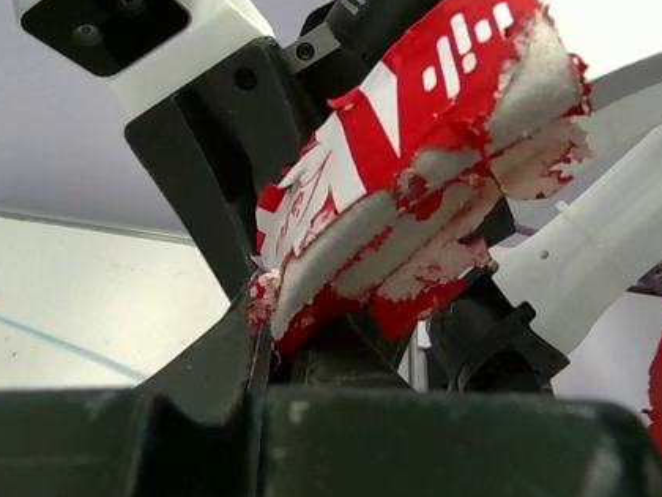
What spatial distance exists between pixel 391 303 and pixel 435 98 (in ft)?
0.116

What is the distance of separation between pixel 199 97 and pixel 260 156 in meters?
0.028

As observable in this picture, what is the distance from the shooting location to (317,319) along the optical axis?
0.097m

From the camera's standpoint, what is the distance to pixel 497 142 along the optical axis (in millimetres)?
70

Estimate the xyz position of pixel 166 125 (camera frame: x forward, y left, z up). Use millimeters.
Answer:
(189, 51, 38)

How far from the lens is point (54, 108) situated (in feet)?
2.220

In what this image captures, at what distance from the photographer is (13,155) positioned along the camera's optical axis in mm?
713

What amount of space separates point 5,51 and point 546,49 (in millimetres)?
716

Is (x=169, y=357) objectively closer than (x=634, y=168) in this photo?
No

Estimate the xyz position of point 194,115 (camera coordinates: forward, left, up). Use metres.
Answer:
(0.189, 0.042, 0.041)

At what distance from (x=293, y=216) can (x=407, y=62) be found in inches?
1.16

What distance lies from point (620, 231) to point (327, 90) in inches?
9.93

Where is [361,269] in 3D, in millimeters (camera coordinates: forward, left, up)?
(88, -4, -3)

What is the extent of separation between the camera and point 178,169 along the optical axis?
18.9 cm

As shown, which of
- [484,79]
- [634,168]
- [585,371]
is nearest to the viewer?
[484,79]

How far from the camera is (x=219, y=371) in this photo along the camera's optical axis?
0.088 metres

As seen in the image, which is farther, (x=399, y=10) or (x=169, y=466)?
(x=399, y=10)

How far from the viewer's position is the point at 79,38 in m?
0.188

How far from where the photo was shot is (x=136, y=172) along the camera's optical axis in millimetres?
713

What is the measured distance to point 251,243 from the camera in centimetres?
17.9

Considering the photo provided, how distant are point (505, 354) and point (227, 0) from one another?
288 mm

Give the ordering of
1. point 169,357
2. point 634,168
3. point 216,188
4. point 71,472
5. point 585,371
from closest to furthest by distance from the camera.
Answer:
1. point 71,472
2. point 216,188
3. point 634,168
4. point 169,357
5. point 585,371

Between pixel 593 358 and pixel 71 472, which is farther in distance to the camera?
pixel 593 358
